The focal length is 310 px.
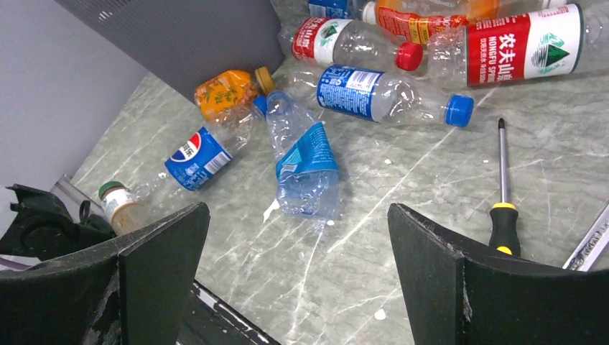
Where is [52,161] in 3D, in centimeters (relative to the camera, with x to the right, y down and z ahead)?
(-53.0, -2.0, 63.5)

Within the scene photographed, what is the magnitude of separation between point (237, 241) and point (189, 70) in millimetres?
264

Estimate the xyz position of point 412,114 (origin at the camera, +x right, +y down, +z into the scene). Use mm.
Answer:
(110, -61, 334)

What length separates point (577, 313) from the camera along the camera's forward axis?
0.157 feet

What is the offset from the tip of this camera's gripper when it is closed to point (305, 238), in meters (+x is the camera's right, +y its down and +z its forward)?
(0.000, 0.058, 0.207)

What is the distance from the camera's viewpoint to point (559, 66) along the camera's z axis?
288mm

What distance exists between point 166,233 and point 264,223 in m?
0.284

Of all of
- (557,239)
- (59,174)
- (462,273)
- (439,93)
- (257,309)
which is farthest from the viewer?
(59,174)

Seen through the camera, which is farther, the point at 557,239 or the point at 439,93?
the point at 439,93

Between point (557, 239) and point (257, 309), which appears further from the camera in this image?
point (257, 309)

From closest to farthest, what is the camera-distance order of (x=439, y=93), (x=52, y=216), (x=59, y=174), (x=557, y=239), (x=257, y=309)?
(x=557, y=239), (x=439, y=93), (x=257, y=309), (x=52, y=216), (x=59, y=174)

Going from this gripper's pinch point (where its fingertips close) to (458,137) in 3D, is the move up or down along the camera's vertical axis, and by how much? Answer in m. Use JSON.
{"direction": "up", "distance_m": 0.055}

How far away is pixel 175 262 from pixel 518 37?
33.8 cm

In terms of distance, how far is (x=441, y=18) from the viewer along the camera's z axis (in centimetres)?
34.7

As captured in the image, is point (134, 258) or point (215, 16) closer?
point (134, 258)

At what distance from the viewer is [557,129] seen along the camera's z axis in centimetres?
29.5

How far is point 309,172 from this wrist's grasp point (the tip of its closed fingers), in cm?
18.8

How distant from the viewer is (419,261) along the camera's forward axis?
0.108 metres

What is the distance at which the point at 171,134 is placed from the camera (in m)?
0.560

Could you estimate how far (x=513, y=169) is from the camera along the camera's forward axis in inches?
11.62

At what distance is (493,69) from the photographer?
0.307m

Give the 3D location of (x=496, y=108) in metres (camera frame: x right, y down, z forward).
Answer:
(0.198, -0.067, 0.329)

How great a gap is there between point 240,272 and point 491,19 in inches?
15.66

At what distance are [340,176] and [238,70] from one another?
0.766ft

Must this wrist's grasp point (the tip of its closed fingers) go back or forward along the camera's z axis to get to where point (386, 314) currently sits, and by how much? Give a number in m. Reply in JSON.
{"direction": "forward", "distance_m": 0.137}

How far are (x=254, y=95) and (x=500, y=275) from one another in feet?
1.457

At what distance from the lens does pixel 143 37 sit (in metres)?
0.408
